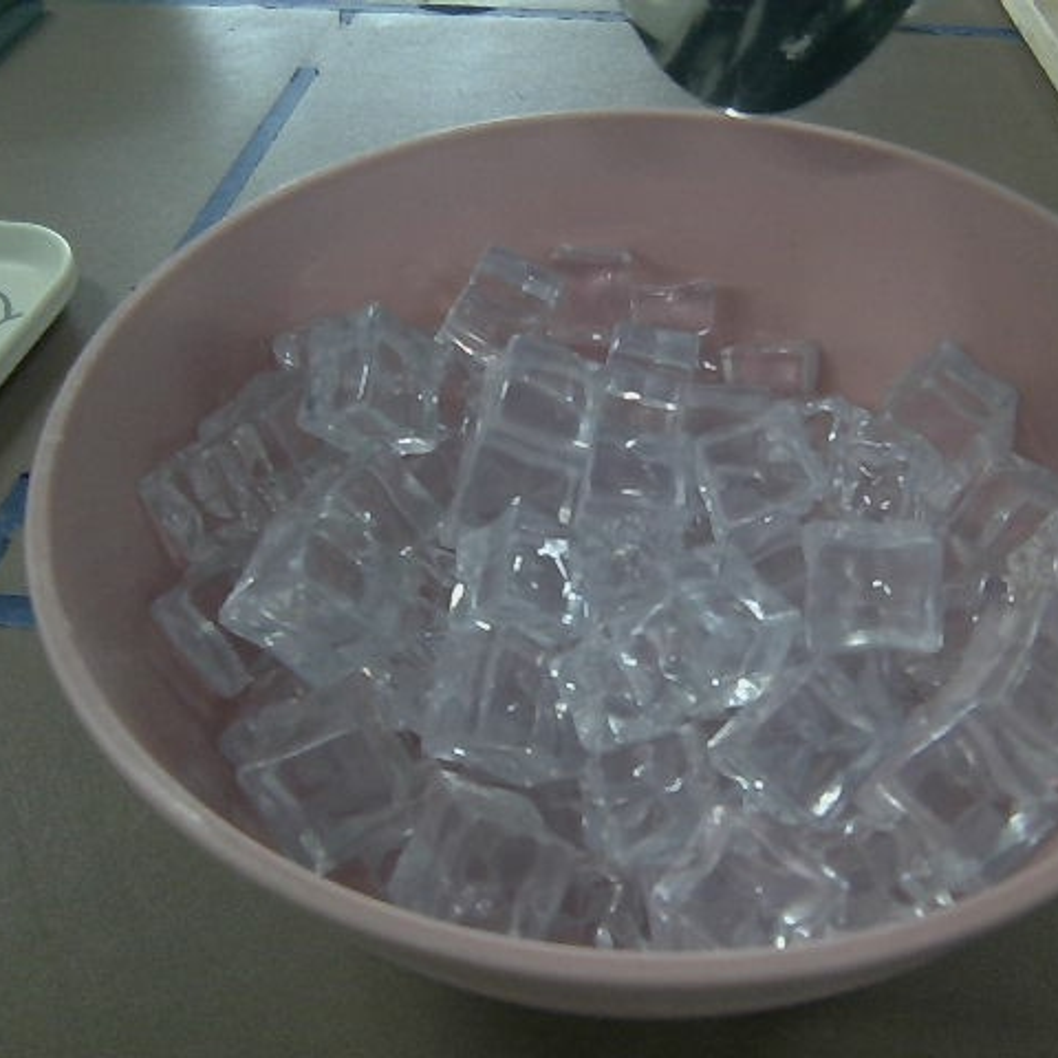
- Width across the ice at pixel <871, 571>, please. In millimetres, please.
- about 25 millimetres
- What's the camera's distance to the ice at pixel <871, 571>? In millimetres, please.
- about 192 millimetres
